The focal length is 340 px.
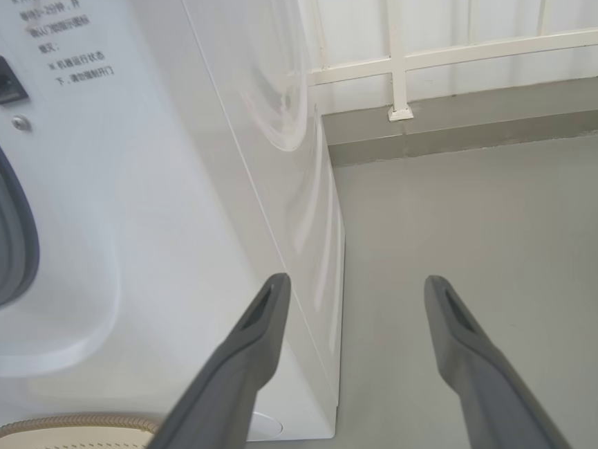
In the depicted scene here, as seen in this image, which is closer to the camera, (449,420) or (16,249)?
(16,249)

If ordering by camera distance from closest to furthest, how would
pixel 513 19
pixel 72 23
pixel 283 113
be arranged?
pixel 72 23 → pixel 283 113 → pixel 513 19

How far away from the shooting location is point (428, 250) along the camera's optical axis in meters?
0.630

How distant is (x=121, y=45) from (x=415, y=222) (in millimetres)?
650

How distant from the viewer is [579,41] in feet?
2.462

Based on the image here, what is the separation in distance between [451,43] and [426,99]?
20.3cm

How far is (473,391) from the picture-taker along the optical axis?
0.064m

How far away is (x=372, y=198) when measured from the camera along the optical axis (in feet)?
2.689

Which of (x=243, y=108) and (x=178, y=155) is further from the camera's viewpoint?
(x=243, y=108)

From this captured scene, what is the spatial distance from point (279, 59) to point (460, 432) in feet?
1.533

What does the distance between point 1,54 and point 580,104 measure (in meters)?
1.131

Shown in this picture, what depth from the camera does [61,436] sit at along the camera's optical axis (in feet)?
1.259

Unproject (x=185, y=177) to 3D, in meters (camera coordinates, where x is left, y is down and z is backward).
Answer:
(0.058, -0.024, -0.184)

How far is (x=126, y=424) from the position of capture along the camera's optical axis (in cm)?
35.8

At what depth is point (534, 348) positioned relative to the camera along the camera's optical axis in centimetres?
41.7

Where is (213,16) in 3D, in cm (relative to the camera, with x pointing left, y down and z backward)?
(5.0, -12.4, -20.9)

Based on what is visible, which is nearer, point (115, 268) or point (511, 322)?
point (115, 268)

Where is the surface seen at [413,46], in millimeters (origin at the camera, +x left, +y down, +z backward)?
(-298, -468, -848)

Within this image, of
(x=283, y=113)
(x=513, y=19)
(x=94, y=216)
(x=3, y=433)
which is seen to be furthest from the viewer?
(x=513, y=19)

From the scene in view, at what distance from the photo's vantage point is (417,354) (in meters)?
0.465

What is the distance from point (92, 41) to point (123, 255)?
12.5 cm

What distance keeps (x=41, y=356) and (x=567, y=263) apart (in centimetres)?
72.2

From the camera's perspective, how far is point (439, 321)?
83 mm
